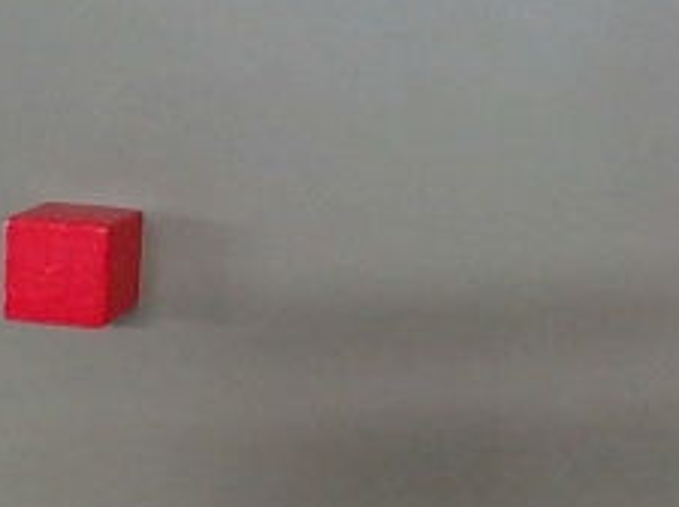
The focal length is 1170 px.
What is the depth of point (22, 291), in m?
0.522
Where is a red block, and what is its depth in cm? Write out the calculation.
Position in the image: (70, 251)
Edges: (4, 265), (140, 265)
Size in the image = 140 - 4 = 136 px
Real size ≈ 6.2 cm
Depth = focal length · real size / size in the image = 1170 · 6.2 / 136 = 53.3 cm
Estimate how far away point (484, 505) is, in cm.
58.5
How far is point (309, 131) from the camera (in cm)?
57.1
